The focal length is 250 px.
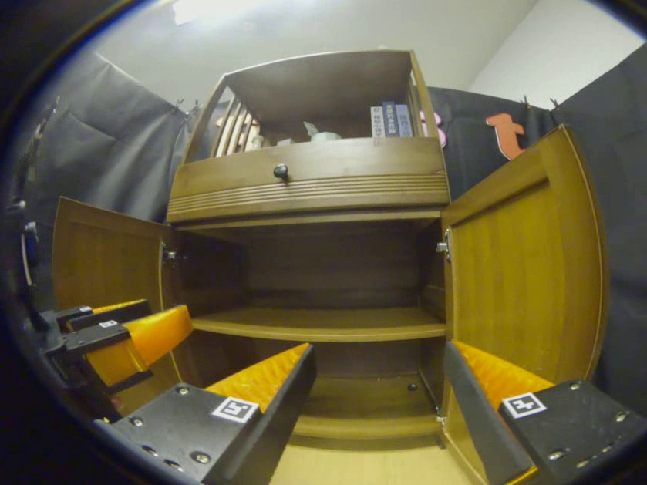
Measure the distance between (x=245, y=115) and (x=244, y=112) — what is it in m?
0.014

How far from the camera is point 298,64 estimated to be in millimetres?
549

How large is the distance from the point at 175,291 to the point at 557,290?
596 millimetres

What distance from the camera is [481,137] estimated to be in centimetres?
78.8

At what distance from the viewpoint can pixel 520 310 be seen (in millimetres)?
162

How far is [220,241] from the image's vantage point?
2.197 ft

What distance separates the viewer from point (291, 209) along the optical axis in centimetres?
38.7

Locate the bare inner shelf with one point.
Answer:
[322, 323]

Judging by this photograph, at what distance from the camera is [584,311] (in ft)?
0.266

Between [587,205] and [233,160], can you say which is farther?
[233,160]

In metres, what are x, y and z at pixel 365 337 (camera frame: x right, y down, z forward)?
(0.066, 0.184, 0.389)

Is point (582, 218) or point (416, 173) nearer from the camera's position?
point (582, 218)

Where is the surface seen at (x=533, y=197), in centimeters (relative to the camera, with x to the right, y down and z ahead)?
(16.5, -4.4, 14.3)

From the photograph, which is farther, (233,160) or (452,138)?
(452,138)

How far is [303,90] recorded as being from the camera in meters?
0.681

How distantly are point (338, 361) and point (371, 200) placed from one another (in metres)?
0.638

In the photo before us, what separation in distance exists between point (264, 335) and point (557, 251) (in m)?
0.463

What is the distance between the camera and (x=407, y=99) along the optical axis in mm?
646
